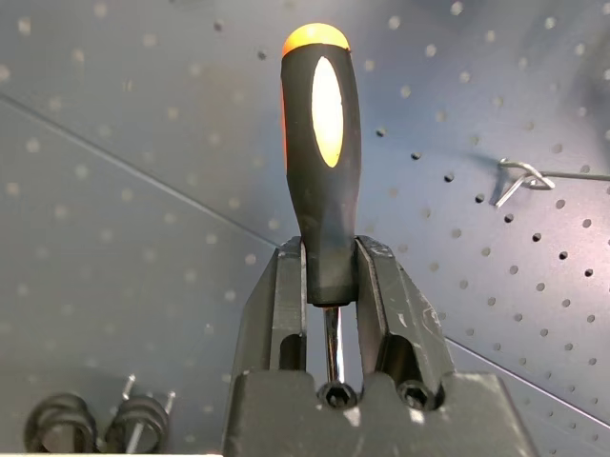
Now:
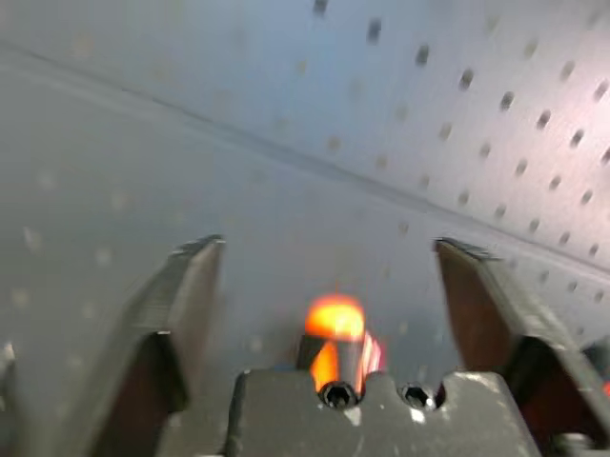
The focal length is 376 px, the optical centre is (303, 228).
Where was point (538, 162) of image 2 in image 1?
[553, 332]
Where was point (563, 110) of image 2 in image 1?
[578, 300]
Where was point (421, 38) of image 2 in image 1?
[483, 243]
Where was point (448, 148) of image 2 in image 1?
[487, 313]
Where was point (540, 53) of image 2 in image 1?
[566, 261]
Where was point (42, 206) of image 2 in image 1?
[218, 310]
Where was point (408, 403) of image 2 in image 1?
on the gripper
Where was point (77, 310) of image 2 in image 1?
[216, 377]
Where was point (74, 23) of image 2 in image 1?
[272, 211]
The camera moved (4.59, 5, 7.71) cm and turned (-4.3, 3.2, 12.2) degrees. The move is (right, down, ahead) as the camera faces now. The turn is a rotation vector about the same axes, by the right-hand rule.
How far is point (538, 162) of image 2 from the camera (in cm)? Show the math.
Same point in image 1: (553, 332)
Lens distortion: small
With the camera's turn undone = (553, 332) rotated by (4.3, -3.2, -12.2) degrees = (534, 249)
Shift in y = 249 - 162 = 87 px
Pixels from centre = 249 - 228 = 21 px
Depth = (focal length · move down - pixels from centre · move ahead) / shift = (376 · 5 - 21 · 7.71) / 87 = (1880 - 161.91) / 87 = 1718.09 / 87 = 19.7 cm
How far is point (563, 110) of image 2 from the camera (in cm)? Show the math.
Same point in image 1: (578, 300)
Lens distortion: small
With the camera's turn undone = (578, 300) rotated by (4.3, -3.2, -12.2) degrees = (551, 214)
Shift in y = 214 - 110 = 104 px
Pixels from centre = 214 - 228 = -14 px
Depth = (focal length · move down - pixels from centre · move ahead) / shift = (376 · 5 - (-14) · 7.71) / 104 = (1880 - (-107.94)) / 104 = 1987.94 / 104 = 19.1 cm
